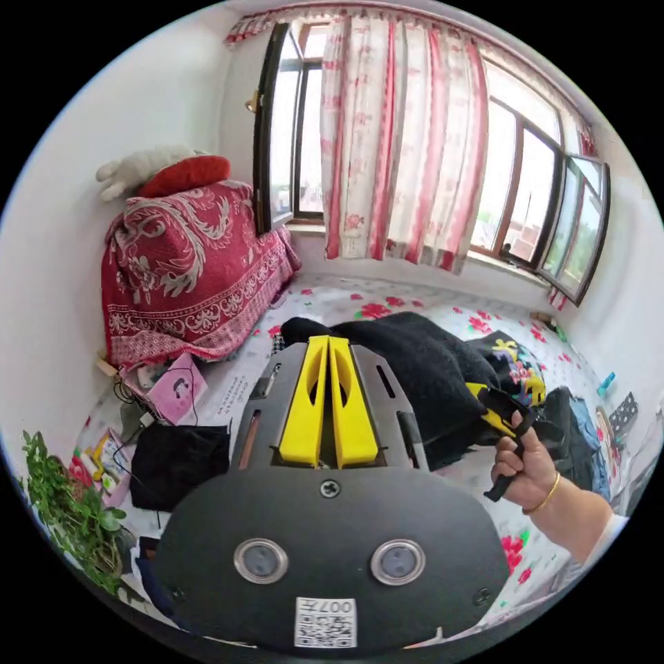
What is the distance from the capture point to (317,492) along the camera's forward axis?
1.82 inches

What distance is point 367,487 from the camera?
4.7 cm

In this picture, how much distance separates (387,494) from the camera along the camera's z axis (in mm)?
45
